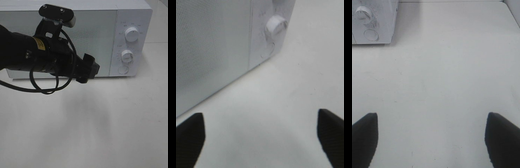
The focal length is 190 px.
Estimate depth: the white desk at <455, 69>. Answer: 18.7 inches or so.
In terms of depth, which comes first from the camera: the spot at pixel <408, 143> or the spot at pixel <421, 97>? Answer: The spot at pixel <408, 143> is the nearer one.
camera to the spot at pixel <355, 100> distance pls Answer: The spot at pixel <355, 100> sits about 16.3 inches away.
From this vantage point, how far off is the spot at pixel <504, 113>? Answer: Approximately 15.8 inches.
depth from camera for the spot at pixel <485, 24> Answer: Roughly 23.6 inches.
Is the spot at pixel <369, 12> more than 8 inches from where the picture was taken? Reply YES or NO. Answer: YES.
